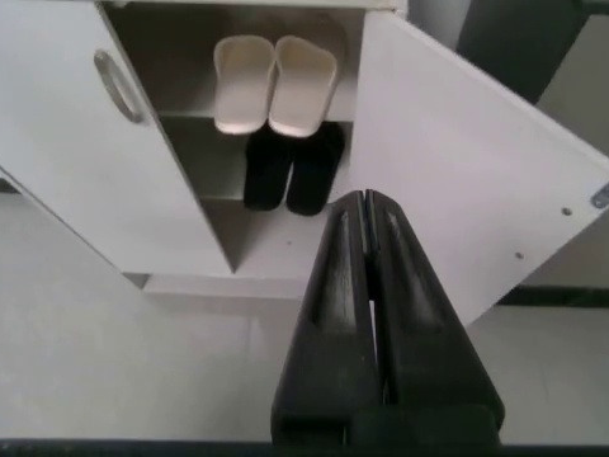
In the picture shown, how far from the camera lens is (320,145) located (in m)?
0.87

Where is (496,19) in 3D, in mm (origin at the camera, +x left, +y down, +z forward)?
(-265, -288, 549)

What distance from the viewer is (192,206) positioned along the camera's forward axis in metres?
0.74

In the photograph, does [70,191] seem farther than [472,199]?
Yes

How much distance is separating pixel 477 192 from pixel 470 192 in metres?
0.01

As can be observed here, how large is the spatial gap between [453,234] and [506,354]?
77.0 cm

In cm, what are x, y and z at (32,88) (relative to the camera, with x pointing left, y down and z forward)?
(31.8, -16.5, 50.8)

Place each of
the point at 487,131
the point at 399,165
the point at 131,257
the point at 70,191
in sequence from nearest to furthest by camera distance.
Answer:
the point at 487,131 < the point at 399,165 < the point at 70,191 < the point at 131,257

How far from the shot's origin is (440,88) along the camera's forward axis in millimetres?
377

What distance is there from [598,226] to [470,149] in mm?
489

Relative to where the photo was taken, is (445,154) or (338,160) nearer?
(445,154)

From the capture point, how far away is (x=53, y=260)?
126.6cm

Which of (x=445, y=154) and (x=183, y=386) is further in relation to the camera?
(x=183, y=386)

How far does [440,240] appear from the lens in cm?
53.4

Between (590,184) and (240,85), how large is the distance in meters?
0.49

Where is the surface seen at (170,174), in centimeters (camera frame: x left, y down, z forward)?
(20.4, -8.3, 65.5)

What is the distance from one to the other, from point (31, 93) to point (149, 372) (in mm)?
825

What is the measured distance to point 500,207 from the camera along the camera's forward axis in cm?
40.8

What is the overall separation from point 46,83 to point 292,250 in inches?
26.50

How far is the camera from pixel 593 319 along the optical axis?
111.2cm

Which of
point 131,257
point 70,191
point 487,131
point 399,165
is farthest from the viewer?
point 131,257

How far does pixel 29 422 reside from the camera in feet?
3.62

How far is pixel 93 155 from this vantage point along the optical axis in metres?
0.62
